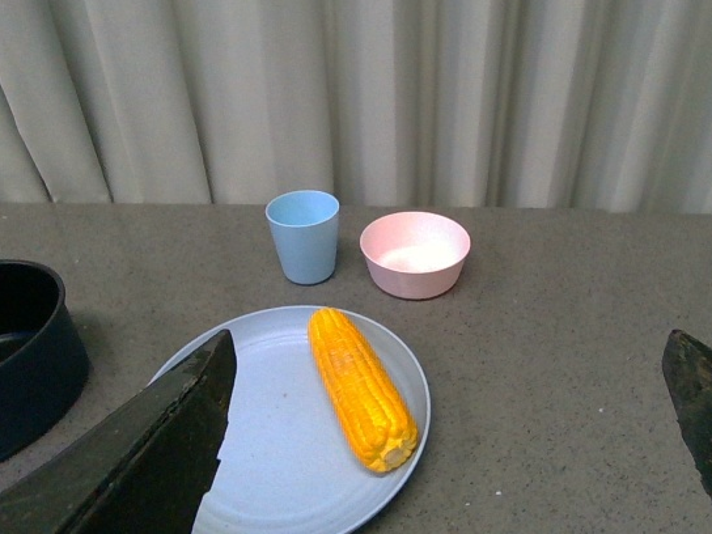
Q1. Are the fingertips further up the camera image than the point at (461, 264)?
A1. no

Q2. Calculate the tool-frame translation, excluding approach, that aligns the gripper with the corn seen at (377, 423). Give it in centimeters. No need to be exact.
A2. 2 centimeters left / 23 centimeters down

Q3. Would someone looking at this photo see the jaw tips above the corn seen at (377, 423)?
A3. yes

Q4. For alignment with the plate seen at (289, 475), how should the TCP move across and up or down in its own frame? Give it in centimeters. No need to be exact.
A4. 9 centimeters left / 27 centimeters down

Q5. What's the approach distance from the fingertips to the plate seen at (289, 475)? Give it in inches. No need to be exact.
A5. 6 inches

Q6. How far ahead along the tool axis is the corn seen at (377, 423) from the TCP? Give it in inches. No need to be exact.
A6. 7 inches

